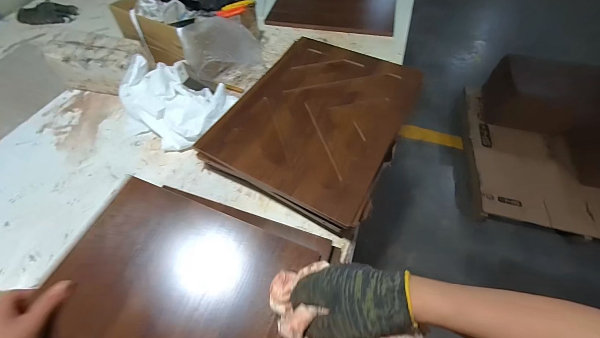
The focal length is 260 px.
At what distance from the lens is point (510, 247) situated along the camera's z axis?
1326mm

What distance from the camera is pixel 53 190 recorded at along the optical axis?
21.38 inches

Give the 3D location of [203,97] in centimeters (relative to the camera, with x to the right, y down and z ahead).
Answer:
(-23.2, -17.2, 62.0)

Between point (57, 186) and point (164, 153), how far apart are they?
8.77 inches

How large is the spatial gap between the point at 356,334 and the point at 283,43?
83.0 cm

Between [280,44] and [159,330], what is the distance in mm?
802

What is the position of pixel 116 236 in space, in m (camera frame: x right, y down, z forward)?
(-0.264, 0.097, 0.372)

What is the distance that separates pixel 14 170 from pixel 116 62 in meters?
0.325

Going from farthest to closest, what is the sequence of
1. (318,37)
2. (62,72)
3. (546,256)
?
(546,256), (318,37), (62,72)

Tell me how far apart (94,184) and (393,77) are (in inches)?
27.53

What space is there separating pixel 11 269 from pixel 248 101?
0.525 meters

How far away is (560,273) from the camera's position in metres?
1.239

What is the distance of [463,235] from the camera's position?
1397 mm

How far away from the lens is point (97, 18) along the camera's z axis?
0.958m

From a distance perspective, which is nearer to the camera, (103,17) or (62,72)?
(62,72)

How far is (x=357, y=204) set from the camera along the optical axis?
428 millimetres

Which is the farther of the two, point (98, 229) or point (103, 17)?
point (103, 17)

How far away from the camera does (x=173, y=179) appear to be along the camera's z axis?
0.539 meters

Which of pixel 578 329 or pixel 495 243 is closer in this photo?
pixel 578 329

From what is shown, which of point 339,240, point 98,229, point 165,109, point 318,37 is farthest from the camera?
point 318,37

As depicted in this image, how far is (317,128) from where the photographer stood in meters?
0.525

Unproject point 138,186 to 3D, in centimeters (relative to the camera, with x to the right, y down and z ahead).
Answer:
(-25.3, 2.8, 40.7)

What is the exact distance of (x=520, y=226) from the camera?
1.311 metres
